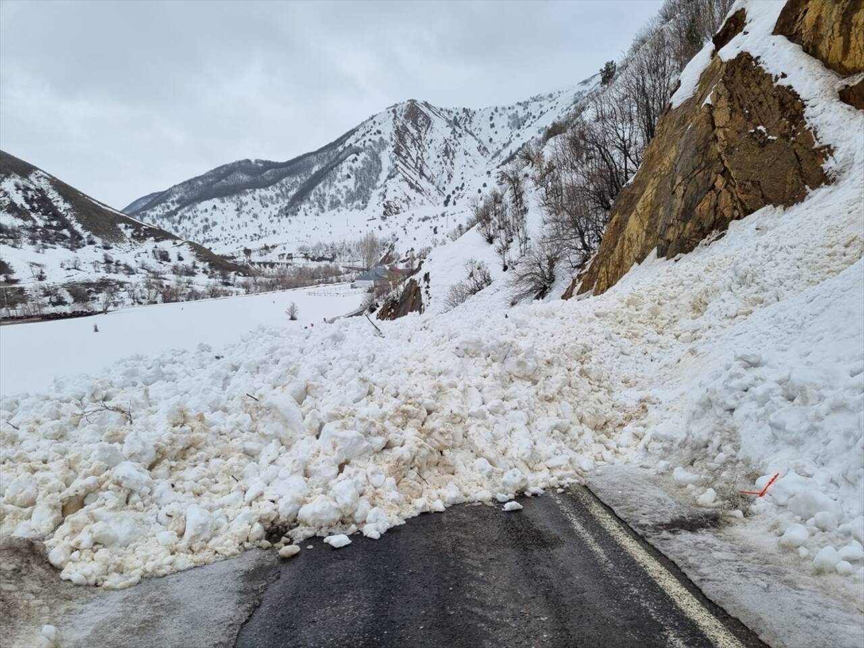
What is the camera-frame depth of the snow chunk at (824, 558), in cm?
314.5
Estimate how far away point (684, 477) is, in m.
4.707
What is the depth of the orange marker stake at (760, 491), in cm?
402.3
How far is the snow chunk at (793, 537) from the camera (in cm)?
342.8
